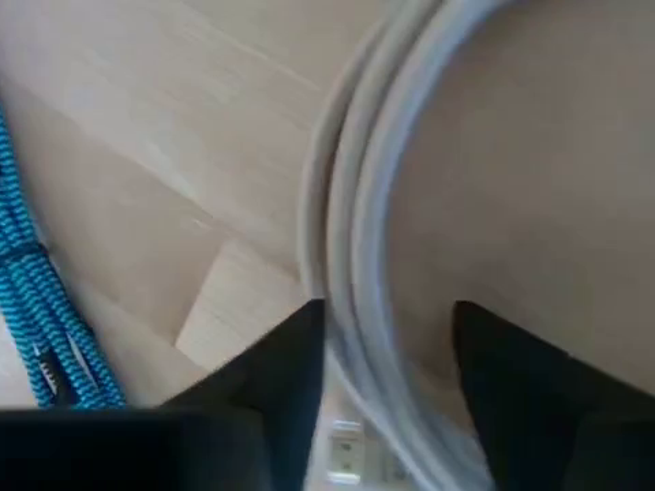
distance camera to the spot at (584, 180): 3.6 in.
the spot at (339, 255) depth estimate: 4.1 in.
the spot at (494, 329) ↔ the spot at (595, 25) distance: 2.5 in.
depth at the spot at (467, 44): 3.7 in.
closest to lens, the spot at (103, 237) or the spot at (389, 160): The spot at (389, 160).
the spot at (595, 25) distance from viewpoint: 3.3 in.
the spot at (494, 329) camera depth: 3.4 in.
